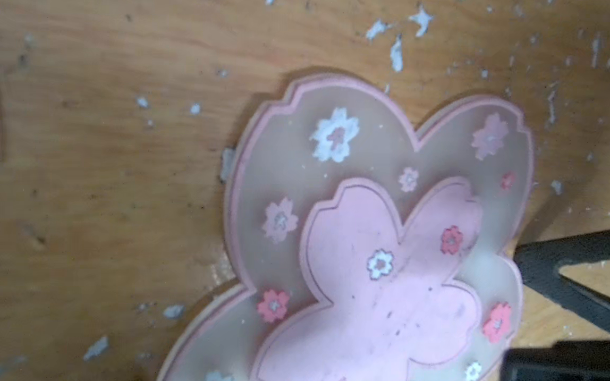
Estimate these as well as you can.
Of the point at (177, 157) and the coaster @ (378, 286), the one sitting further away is the coaster @ (378, 286).
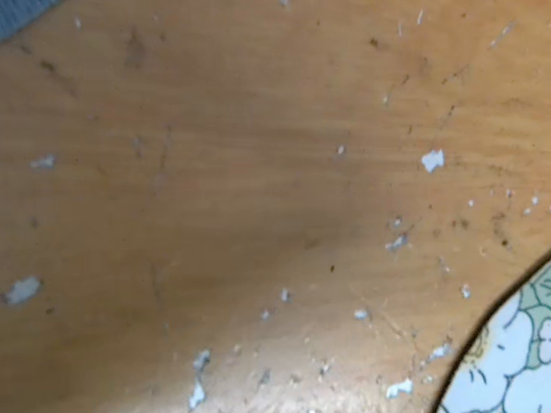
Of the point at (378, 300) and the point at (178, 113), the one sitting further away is the point at (378, 300).
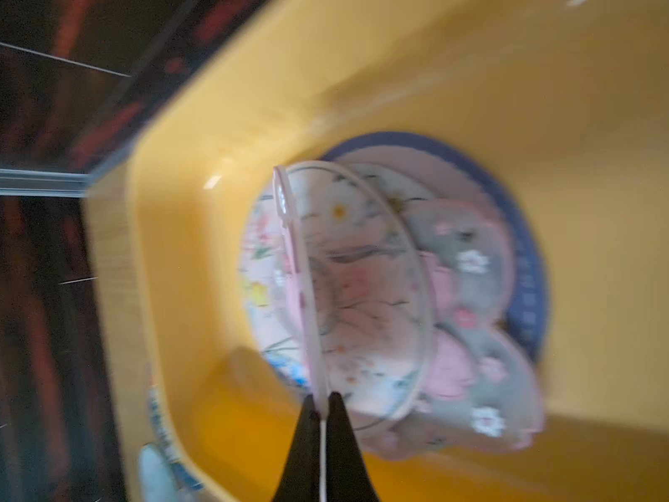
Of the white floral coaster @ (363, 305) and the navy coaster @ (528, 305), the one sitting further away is the white floral coaster.
